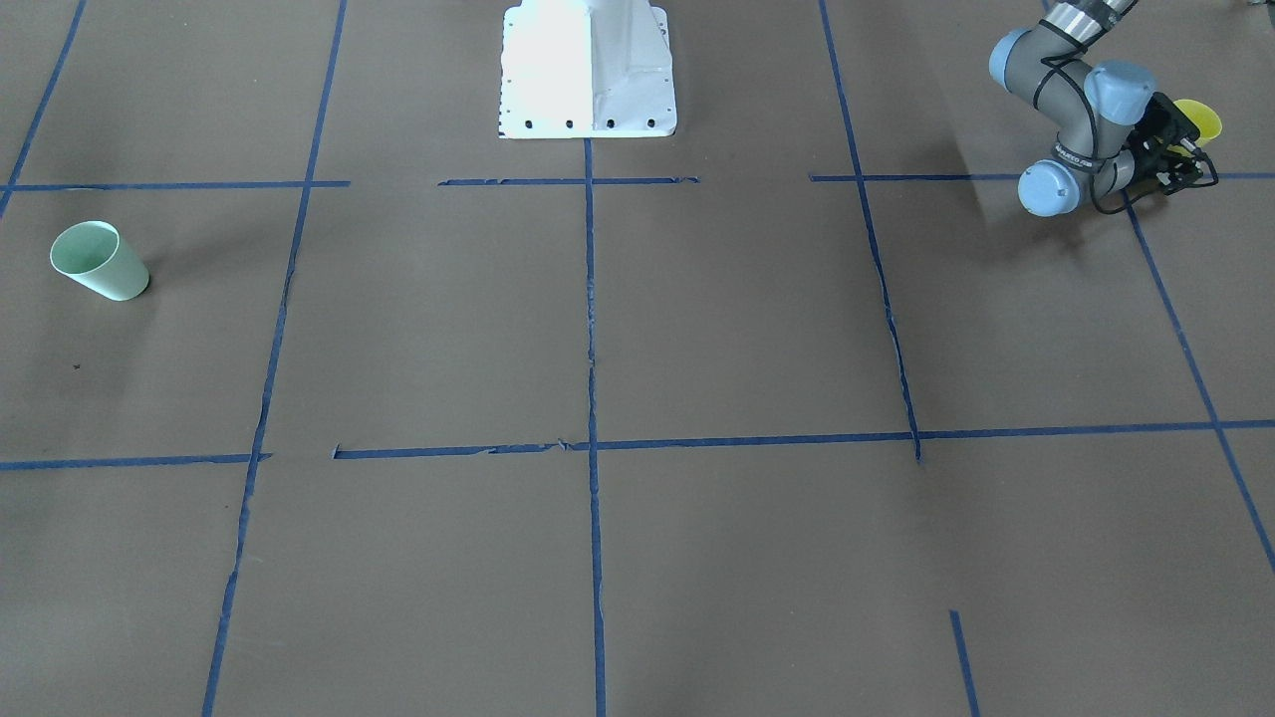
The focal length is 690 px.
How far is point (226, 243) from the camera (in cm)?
92.8
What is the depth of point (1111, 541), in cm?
81.5
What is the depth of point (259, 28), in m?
1.087
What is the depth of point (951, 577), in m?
0.788
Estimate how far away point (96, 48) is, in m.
1.062
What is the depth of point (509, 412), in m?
0.850
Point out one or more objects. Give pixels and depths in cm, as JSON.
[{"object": "green plastic cup", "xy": [94, 253], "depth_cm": 86.9}]
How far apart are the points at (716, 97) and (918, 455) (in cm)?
61.8
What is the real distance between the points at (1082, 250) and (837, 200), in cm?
35.2
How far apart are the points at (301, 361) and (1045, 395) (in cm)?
94.7
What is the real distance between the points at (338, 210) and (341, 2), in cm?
41.4
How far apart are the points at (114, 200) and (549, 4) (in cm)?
65.6
